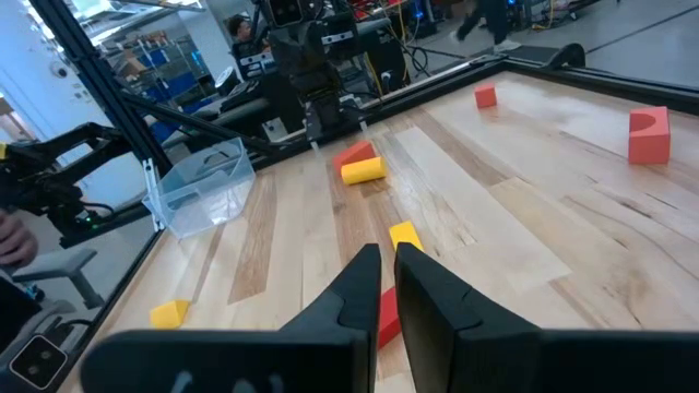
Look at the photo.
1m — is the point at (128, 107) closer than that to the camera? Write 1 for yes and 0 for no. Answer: 1
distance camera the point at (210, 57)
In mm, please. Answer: I'd say 4512mm.
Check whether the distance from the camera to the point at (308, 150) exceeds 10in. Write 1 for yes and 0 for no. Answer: 1
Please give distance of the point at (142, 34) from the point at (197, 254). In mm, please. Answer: Around 4886mm.
